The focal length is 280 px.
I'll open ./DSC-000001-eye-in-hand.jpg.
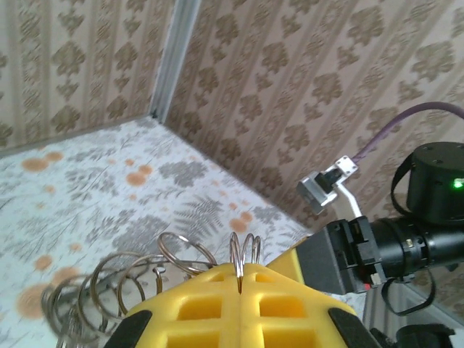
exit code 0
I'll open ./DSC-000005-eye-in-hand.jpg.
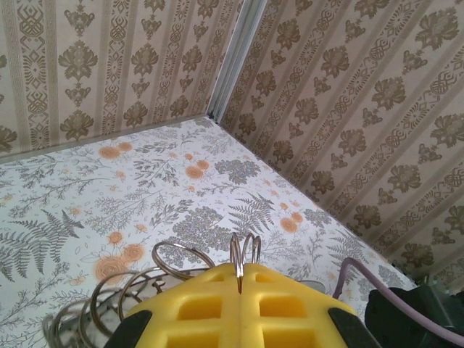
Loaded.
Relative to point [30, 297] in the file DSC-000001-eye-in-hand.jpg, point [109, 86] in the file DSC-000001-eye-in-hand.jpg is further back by 305 millimetres.
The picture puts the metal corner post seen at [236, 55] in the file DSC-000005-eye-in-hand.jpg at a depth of 789 millimetres.
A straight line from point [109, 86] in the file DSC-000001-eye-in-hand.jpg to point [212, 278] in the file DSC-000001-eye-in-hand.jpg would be 697 millimetres long.
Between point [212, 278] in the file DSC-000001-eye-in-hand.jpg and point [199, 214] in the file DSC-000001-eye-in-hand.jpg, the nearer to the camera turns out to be point [212, 278] in the file DSC-000001-eye-in-hand.jpg.
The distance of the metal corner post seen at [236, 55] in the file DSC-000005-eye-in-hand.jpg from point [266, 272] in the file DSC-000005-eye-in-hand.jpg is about 794 millimetres.
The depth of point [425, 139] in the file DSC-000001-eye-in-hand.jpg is 569 millimetres.
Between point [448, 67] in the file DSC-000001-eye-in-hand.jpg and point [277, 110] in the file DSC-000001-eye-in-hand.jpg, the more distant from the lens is point [277, 110] in the file DSC-000001-eye-in-hand.jpg.
